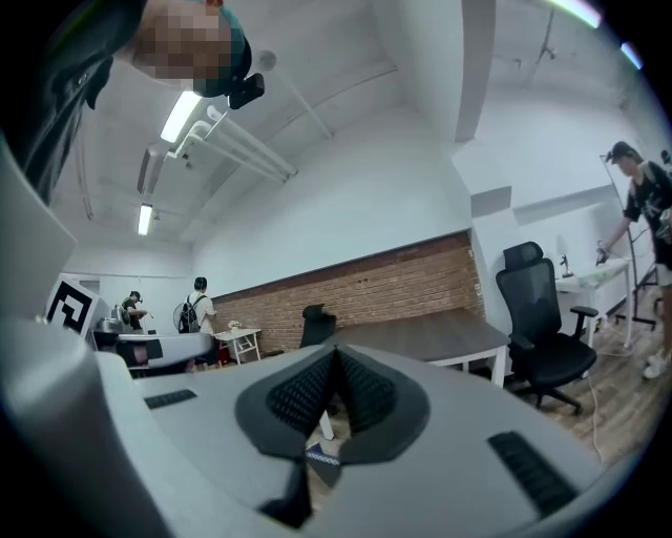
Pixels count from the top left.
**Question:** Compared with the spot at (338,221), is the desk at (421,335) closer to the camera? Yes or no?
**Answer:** Yes.

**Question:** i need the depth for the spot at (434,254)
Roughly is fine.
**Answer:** 4 ft.

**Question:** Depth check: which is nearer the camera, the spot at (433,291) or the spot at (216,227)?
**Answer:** The spot at (433,291).

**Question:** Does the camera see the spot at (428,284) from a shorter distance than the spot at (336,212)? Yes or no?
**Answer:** Yes.

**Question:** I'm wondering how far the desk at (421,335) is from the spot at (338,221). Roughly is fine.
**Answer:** 4 ft.

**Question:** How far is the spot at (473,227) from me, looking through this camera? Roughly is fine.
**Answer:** 3 ft.

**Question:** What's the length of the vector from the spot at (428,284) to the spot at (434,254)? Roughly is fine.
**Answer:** 1 ft.

